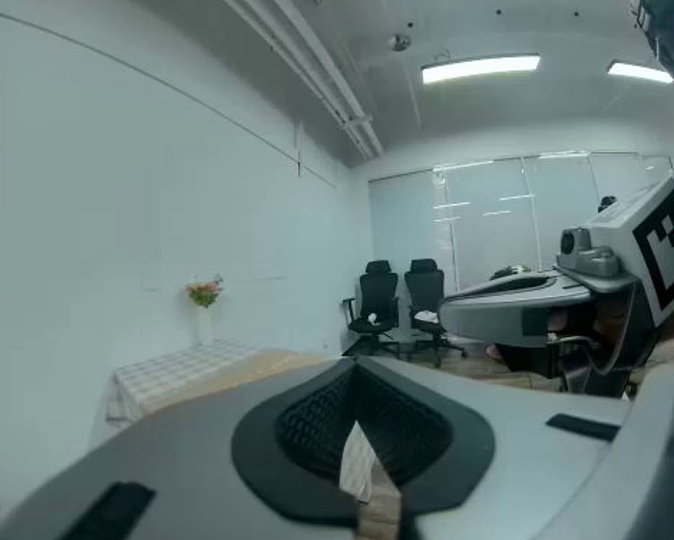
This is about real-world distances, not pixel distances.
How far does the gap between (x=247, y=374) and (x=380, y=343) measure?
220.5 cm

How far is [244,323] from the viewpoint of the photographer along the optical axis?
51.00 inches

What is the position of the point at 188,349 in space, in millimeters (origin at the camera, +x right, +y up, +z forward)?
(-734, -401, 935)

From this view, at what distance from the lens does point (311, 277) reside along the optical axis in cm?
199.3

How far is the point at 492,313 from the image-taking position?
0.395ft

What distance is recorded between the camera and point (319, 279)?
82.78 inches

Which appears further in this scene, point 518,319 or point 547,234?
point 547,234

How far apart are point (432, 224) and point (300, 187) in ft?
5.62

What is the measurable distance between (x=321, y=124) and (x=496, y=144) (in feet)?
7.42

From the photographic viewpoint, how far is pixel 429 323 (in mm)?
2137

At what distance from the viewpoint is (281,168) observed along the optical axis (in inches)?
64.85

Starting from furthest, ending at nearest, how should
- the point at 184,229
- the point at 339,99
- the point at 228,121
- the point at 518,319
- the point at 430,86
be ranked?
the point at 430,86, the point at 339,99, the point at 228,121, the point at 184,229, the point at 518,319

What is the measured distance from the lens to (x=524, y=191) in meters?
2.03

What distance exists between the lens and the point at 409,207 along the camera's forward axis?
2.67 metres

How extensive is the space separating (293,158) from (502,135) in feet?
8.75

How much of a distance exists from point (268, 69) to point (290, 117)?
1.587 feet

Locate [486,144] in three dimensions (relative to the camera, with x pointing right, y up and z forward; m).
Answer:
(1.930, 1.606, 2.162)

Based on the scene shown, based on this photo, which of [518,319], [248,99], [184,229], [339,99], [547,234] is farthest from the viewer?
[547,234]

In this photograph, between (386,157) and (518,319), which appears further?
(386,157)

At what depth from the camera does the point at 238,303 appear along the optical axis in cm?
126.7

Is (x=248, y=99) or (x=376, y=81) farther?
(x=376, y=81)

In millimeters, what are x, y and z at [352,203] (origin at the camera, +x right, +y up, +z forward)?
(208, 935, 2921)

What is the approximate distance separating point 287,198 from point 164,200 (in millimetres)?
993
